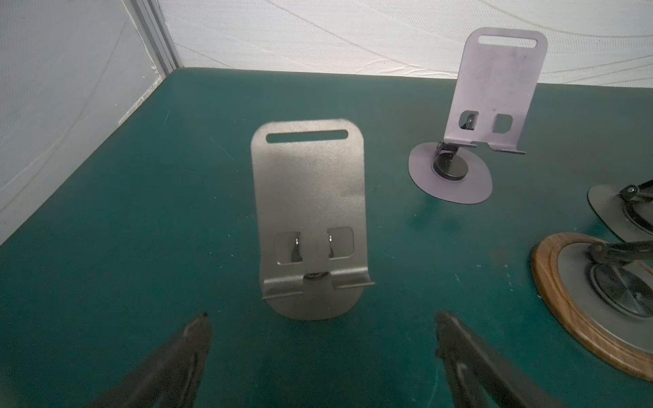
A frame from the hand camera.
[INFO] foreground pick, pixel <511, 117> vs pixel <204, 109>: pixel <511, 117>
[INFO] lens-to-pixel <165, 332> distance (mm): 151
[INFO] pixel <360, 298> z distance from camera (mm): 165
